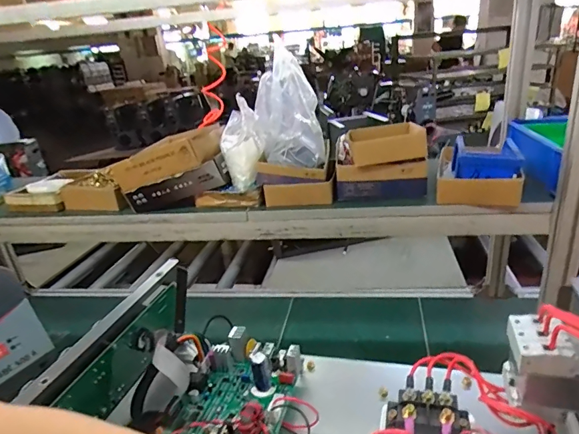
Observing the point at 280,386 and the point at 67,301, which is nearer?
the point at 280,386

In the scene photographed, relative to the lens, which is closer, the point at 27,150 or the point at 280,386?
the point at 280,386

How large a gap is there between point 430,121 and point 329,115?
2.965 ft

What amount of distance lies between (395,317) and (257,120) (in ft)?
2.111

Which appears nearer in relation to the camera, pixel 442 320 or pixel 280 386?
pixel 280 386

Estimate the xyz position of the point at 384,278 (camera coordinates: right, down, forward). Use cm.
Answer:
(33.8, 21.5, 142.2)

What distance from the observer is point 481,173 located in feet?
2.224

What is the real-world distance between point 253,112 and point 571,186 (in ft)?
1.927

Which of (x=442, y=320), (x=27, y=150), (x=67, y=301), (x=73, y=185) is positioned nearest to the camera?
(x=73, y=185)

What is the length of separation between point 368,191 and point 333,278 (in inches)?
29.12

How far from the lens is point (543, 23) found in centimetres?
87.0

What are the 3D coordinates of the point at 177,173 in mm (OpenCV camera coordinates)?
(-218, -84, 819)

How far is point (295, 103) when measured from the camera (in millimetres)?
802

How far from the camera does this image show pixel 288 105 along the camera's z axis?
31.04 inches

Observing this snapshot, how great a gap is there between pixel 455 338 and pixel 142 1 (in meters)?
1.040

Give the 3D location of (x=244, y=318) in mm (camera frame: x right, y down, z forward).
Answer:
(-129, 293, 1198)

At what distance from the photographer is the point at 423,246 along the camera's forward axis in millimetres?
1403

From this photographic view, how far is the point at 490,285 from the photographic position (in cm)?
109.3

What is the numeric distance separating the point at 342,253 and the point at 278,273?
0.242 metres

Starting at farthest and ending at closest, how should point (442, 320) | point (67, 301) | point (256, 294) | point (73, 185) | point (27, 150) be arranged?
1. point (27, 150)
2. point (67, 301)
3. point (256, 294)
4. point (442, 320)
5. point (73, 185)

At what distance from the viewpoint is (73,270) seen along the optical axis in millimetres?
1682

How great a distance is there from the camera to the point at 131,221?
85.7 centimetres

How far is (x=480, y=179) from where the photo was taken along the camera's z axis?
0.686 meters
